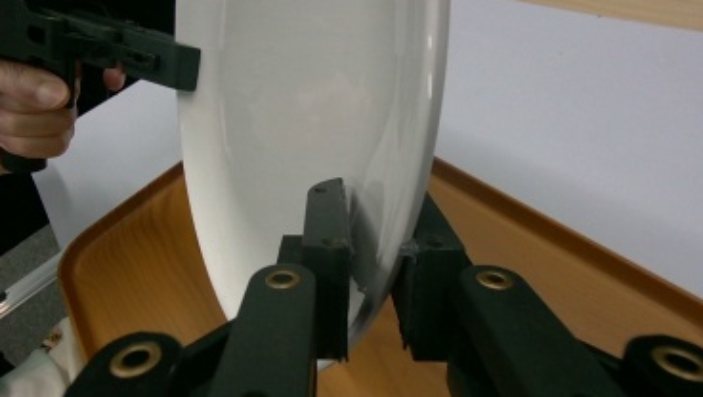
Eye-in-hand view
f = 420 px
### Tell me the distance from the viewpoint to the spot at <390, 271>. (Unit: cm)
8.3 cm

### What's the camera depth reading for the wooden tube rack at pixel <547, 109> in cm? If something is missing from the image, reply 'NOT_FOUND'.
NOT_FOUND

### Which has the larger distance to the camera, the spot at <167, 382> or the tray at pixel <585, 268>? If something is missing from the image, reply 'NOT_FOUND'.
the tray at pixel <585, 268>

